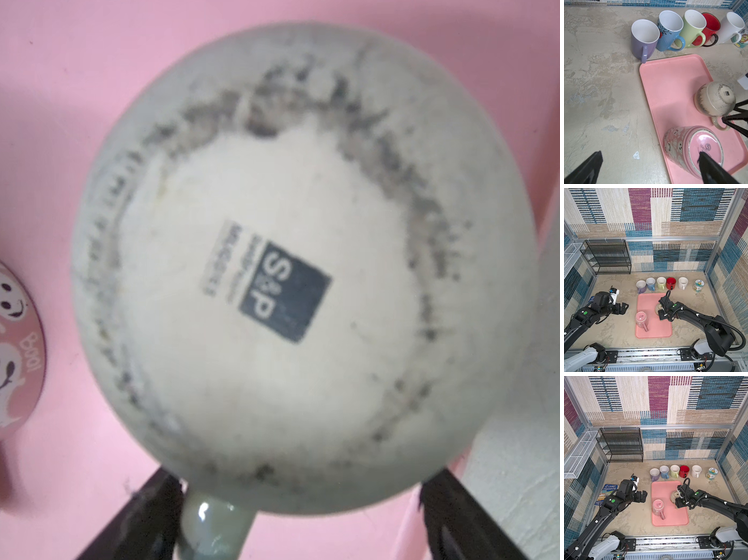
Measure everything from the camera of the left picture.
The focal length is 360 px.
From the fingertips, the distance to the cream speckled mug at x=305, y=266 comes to 6.8 cm.
